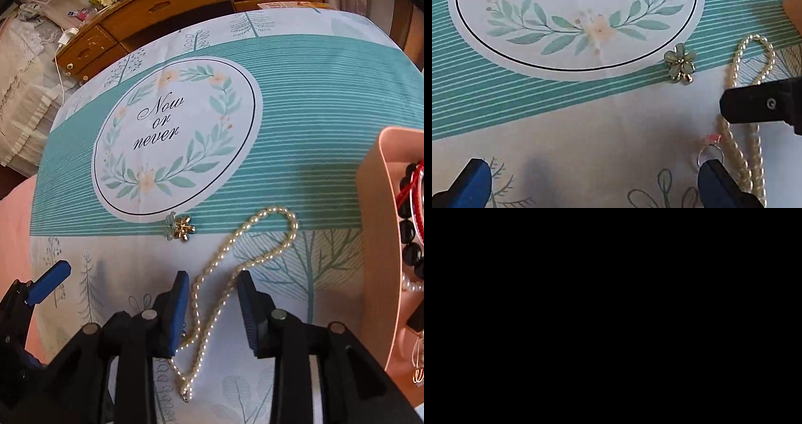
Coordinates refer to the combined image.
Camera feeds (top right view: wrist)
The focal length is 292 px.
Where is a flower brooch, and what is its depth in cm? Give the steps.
Pixel: (681, 60)
Edge pixels: (677, 82), (681, 43)
Span in the image = √((681 − 677)² + (82 − 43)²) = 39 px
Actual span ≈ 2.4 cm
Depth = focal length × actual span ÷ span in the image = 292 × 2.4 ÷ 39 = 18.0 cm
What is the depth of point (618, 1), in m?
0.199
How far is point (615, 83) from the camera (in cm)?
17.0
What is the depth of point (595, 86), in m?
0.168
